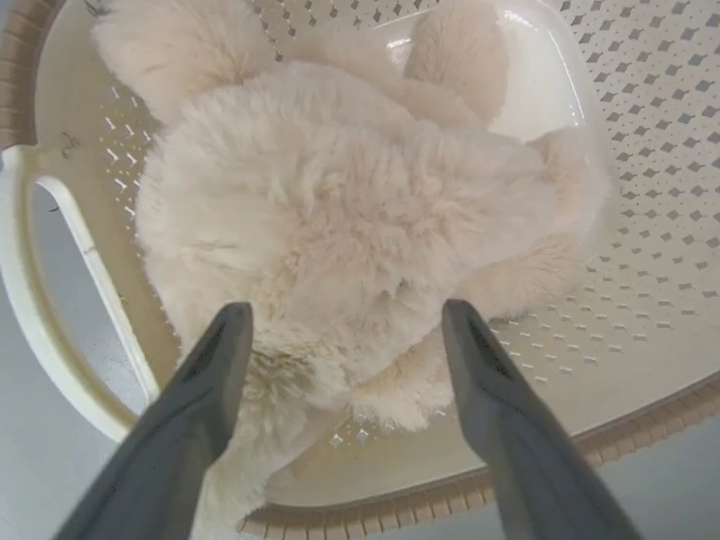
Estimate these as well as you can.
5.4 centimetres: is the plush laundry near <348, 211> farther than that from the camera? yes
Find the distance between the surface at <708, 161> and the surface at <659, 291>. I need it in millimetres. around 68 millimetres
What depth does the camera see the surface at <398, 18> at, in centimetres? around 28 centimetres
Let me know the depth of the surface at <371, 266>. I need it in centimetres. around 13 centimetres
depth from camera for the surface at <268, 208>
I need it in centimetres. around 13 centimetres
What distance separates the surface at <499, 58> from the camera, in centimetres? around 29 centimetres
